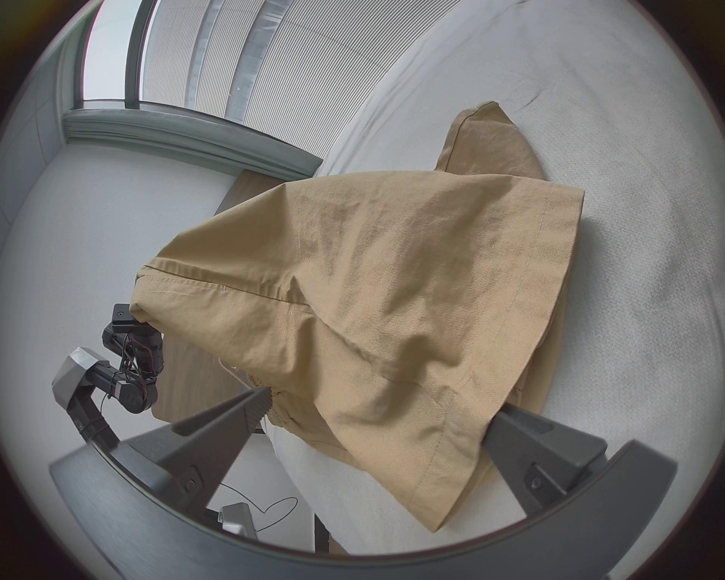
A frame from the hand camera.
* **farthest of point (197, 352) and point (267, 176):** point (267, 176)
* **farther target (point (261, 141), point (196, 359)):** point (261, 141)
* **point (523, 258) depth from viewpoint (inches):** 2.8
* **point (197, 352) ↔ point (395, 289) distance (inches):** 38.1
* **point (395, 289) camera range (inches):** 3.7
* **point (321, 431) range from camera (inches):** 8.4
